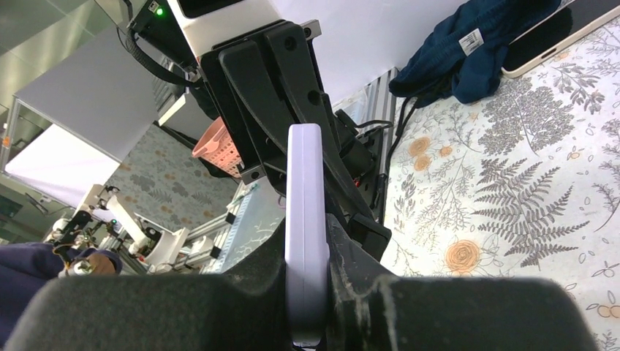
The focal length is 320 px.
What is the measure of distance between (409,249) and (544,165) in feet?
0.601

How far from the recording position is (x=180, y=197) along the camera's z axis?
217.0 cm

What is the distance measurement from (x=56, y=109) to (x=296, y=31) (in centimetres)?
236.1

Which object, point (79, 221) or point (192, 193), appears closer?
point (79, 221)

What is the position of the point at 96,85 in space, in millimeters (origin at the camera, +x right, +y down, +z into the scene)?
(-1473, -633, 2126)

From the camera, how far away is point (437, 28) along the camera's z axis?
22.57 inches

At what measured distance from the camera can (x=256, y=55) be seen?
172mm

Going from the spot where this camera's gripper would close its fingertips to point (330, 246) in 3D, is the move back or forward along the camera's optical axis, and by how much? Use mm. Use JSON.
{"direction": "back", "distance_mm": 50}

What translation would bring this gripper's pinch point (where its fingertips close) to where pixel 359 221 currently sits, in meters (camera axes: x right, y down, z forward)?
(0.025, 0.004, 0.017)

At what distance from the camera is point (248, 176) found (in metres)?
0.229

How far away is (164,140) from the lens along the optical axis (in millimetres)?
2287

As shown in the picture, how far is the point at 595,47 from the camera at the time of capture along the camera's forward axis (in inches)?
15.47

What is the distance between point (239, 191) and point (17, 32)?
3398 mm

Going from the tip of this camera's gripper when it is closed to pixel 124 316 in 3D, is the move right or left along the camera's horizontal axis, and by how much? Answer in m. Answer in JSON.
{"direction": "left", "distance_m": 0.018}

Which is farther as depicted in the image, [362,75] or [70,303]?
[362,75]

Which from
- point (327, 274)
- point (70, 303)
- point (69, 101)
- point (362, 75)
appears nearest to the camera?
point (70, 303)

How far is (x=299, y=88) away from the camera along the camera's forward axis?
0.182 meters

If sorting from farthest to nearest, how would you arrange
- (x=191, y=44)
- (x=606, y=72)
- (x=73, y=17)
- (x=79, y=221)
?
(x=73, y=17)
(x=79, y=221)
(x=606, y=72)
(x=191, y=44)

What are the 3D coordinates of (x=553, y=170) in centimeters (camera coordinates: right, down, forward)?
(26.2, -0.9, 34.1)

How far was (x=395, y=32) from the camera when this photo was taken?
680 millimetres

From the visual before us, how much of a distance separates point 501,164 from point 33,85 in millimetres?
2489

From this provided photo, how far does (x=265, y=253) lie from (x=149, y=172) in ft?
7.485

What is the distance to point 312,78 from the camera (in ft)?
0.602

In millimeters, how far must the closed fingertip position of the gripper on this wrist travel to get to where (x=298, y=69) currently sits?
87

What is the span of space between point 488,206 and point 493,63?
23.7 centimetres

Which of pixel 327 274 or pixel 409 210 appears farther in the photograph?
pixel 409 210

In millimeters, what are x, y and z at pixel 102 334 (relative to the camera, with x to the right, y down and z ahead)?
(-21, 15, 31)
